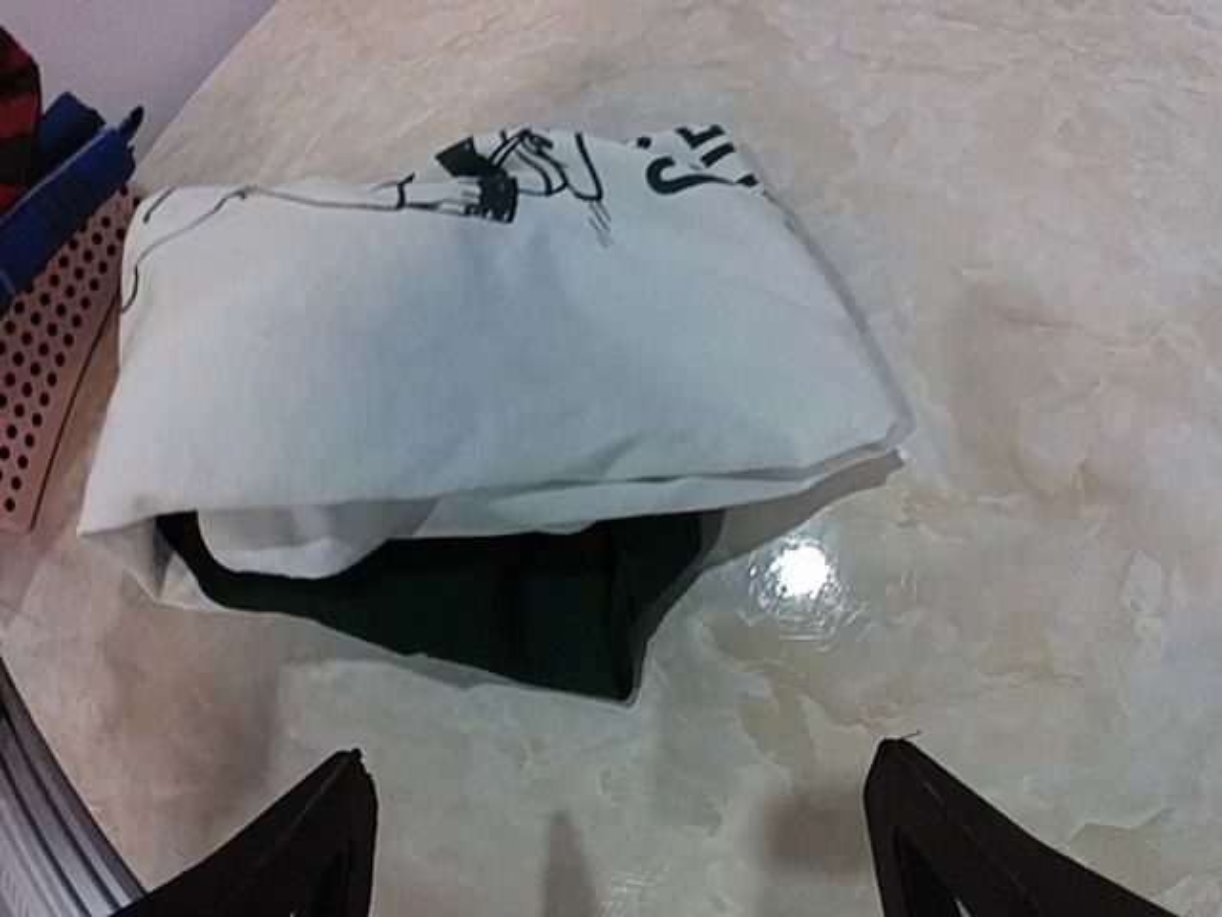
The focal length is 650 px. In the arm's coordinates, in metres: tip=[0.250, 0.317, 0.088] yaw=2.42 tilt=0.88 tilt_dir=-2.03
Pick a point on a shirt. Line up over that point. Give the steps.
Shirt: at (499, 365)
Spot straight below the gripper: (708, 760)
Error right in the picture ≈ -0.034 m
Error up in the picture ≈ 0.093 m
Picture right, in the arm's axes = (cos(yaw), sin(yaw)) = (cos(2.42), sin(2.42)) = (-0.751, 0.661)
Picture up, in the arm's axes = (-sin(yaw), cos(yaw)) = (-0.661, -0.751)
Move = error right × picture right + error up × picture up = -0.034 × (-0.751, 0.661) + 0.093 × (-0.661, -0.751) = (-0.036, -0.092) m
Target = tip + move = (0.250, 0.317) + (-0.036, -0.092) = (0.214, 0.225) m
Length of the move = √((-0.036)² + (-0.092)²) = 0.099 m
Lined up already (within 0.02 m)? 0.099 ≥ 0.02, so no
